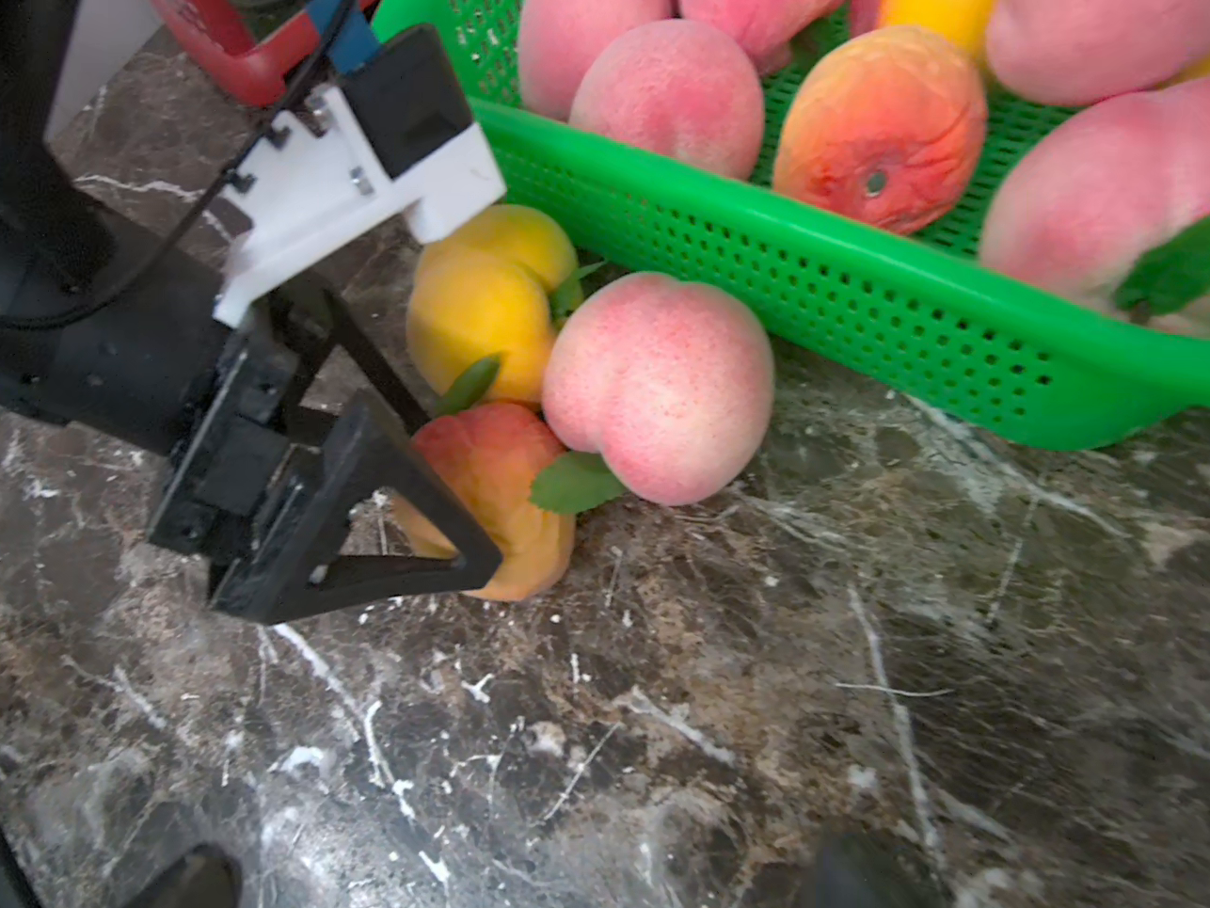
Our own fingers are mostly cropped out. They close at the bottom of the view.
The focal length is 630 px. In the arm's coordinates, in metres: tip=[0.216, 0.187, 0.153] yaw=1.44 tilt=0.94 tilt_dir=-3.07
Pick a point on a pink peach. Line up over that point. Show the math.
Pink peach: pixel (658, 384)
Where the gripper would land: (640, 854)
Error right in the picture ≈ 0.022 m
Error up in the picture ≈ 0.128 m
Picture right, in the arm's axes = (cos(yaw), sin(yaw)) = (cos(1.44), sin(1.44)) = (0.130, 0.991)
Picture up, in the arm's axes = (-sin(yaw), cos(yaw)) = (-0.991, 0.130)
Move = error right × picture right + error up × picture up = 0.022 × (0.130, 0.991) + 0.128 × (-0.991, 0.130) = (-0.124, 0.038) m
Goal = tip + move = (0.216, 0.187) + (-0.124, 0.038) = (0.092, 0.225) m
Distance to move = √((-0.124)² + 0.038²) = 0.130 m
Lined up before the move (within 0.02 m)? 0.130 ≥ 0.02, so no
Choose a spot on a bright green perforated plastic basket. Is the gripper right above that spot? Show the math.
Bright green perforated plastic basket: pixel (1047, 372)
Where the gripper would land: (640, 854)
Error right in the picture ≈ 0.134 m
Error up in the picture ≈ 0.121 m
Picture right, in the arm's axes = (cos(yaw), sin(yaw)) = (cos(1.44), sin(1.44)) = (0.130, 0.991)
Picture up, in the arm's axes = (-sin(yaw), cos(yaw)) = (-0.991, 0.130)
Move = error right × picture right + error up × picture up = 0.134 × (0.130, 0.991) + 0.121 × (-0.991, 0.130) = (-0.102, 0.149) m
Goal = tip + move = (0.216, 0.187) + (-0.102, 0.149) = (0.114, 0.336) m
Distance to move = √((-0.102)² + 0.149²) = 0.181 m
Lined up (within 0.02 m)? 0.181 ≥ 0.02, so no
